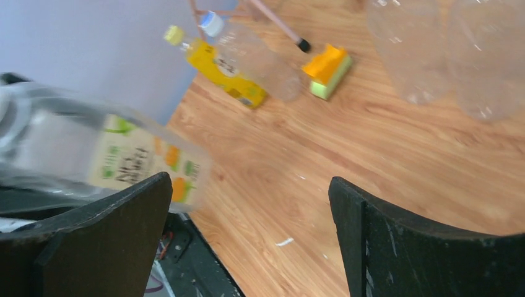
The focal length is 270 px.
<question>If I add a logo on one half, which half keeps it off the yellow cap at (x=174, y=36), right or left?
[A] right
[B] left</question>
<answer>A</answer>
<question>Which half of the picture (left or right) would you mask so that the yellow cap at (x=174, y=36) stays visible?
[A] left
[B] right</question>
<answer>B</answer>
